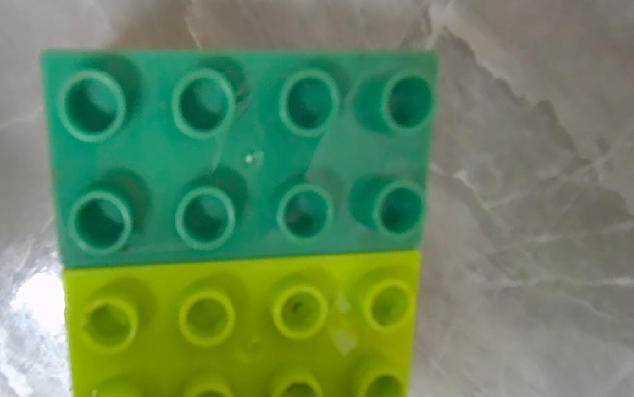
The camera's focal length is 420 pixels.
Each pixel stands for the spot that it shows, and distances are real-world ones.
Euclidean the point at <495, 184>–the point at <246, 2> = 78 millimetres
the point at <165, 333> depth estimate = 67 millimetres
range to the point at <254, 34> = 103 millimetres
